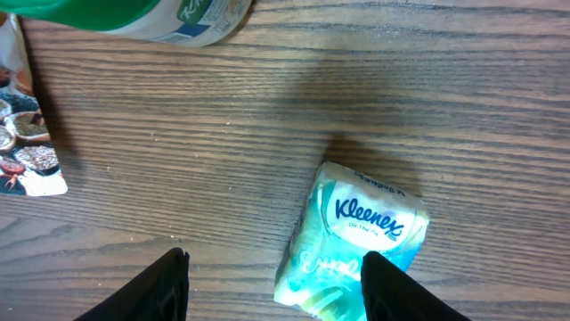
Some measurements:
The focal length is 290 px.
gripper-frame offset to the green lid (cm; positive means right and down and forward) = (-4.8, -7.4, 0.9)
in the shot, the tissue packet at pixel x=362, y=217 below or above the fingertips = above
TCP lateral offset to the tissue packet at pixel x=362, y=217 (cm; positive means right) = 3.4
